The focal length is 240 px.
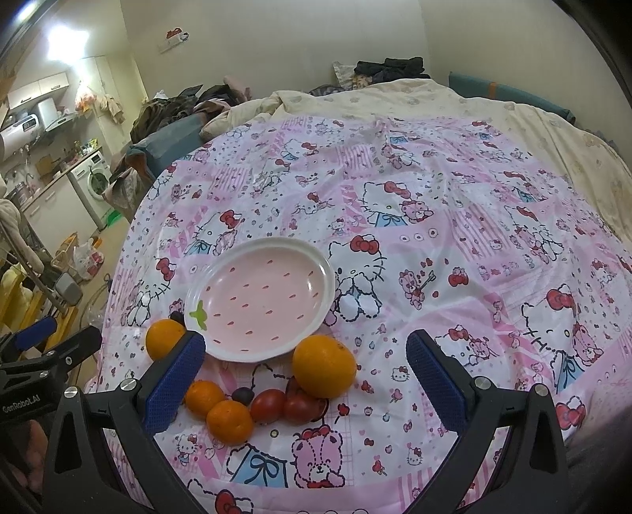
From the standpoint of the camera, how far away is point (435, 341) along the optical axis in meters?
0.22

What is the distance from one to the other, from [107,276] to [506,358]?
197.7 cm

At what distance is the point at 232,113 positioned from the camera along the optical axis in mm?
840

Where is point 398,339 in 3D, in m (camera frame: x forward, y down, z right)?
(0.235, 0.080, 0.097)

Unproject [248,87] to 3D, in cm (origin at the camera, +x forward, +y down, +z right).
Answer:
(121.3, -110.5, -36.7)

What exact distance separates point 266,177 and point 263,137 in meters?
0.26

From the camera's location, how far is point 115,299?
38.4 centimetres

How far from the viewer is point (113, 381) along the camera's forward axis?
223 mm

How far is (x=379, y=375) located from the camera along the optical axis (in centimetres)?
20.7

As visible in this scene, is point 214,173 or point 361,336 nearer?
point 361,336

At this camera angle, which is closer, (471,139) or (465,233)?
(465,233)

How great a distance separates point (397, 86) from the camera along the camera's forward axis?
0.98 metres

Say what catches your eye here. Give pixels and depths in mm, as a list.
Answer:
- cream quilt [435, 102]: 825 mm

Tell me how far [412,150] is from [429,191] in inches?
7.76

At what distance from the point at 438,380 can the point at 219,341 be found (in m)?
0.25

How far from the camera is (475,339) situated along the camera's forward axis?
0.20 metres

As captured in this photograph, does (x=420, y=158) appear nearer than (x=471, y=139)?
Yes

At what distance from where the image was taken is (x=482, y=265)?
0.851ft
